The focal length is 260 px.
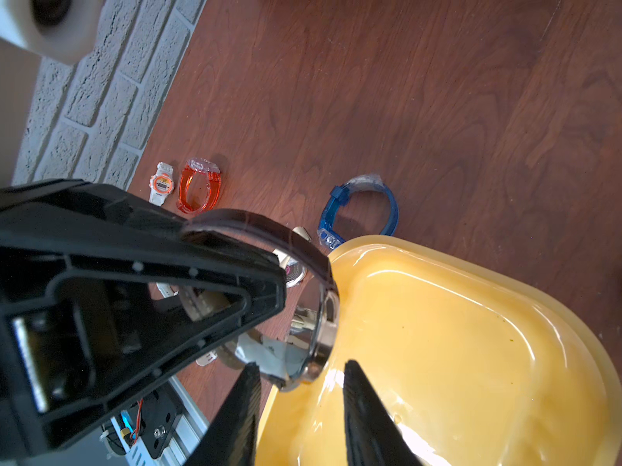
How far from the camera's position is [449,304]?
20.8 centimetres

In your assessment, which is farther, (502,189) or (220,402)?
(220,402)

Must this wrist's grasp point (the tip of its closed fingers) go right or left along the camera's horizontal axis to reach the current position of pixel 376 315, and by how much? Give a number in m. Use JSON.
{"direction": "right", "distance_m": 0.059}

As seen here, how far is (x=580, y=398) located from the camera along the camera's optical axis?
160 millimetres

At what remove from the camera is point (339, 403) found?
0.23 m

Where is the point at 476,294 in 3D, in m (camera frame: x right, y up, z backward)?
(0.119, -0.041, -0.194)

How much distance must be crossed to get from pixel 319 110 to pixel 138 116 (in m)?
0.41

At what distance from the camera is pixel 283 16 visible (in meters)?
0.35

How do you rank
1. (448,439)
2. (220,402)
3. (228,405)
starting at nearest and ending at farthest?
(228,405), (448,439), (220,402)

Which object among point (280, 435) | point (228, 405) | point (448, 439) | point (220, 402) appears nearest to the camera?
point (228, 405)

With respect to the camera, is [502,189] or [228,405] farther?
[502,189]

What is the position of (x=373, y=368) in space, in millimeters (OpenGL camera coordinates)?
(52, -106, -224)

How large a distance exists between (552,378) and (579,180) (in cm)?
12.8

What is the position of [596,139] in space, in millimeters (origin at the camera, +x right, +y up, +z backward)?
(201, 61, -190)

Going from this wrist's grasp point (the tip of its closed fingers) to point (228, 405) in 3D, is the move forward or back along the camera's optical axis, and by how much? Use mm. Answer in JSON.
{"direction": "back", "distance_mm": 22}

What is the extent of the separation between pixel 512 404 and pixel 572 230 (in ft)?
0.39

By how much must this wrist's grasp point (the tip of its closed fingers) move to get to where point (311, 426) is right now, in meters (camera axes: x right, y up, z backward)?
(0.002, -0.113, -0.141)

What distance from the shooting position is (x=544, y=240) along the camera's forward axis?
0.633 feet

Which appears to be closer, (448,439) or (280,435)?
(448,439)

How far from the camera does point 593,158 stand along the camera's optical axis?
189mm

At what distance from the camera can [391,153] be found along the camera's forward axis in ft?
0.83

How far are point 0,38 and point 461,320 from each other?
0.26 metres

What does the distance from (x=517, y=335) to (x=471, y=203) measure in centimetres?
9.5

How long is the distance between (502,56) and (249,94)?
281mm

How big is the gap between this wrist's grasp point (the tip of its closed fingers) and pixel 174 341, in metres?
0.05

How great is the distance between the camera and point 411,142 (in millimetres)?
246

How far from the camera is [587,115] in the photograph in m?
0.19
